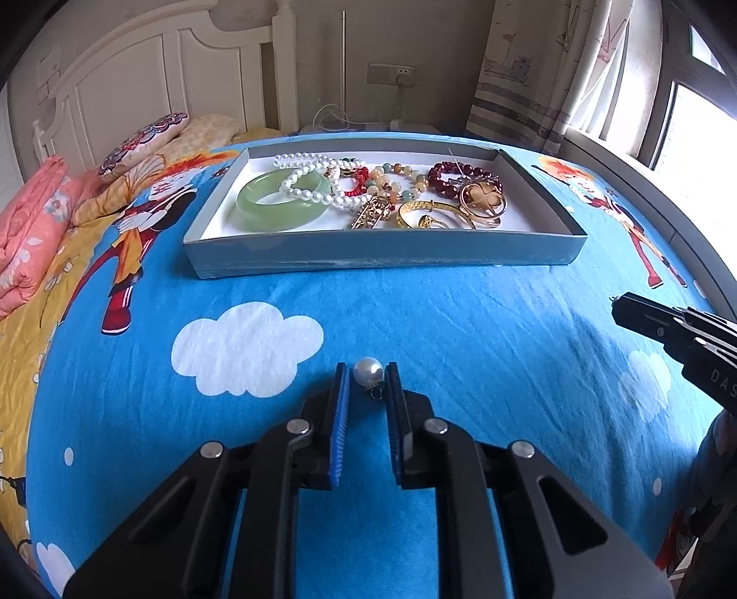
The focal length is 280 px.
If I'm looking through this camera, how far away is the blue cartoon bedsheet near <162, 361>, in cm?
13.0
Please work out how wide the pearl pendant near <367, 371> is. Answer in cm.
1.3
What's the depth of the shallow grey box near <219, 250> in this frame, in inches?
5.9
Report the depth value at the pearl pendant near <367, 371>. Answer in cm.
11.9
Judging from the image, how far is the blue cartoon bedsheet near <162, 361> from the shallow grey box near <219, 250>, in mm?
74
